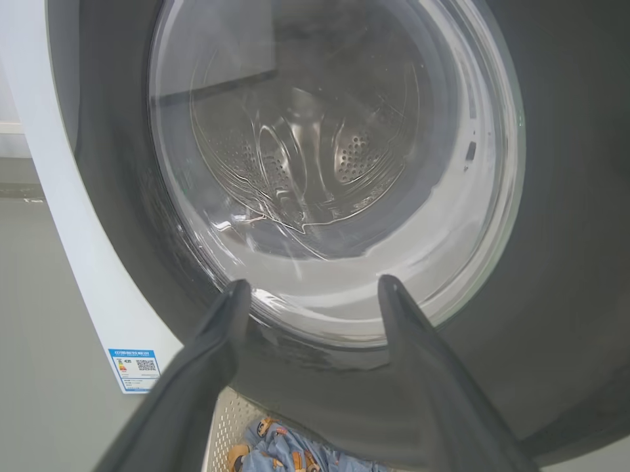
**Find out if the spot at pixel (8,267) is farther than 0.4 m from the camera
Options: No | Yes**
Yes

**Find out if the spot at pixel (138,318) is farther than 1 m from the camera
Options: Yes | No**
No

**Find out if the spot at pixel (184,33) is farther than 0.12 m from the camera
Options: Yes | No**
Yes

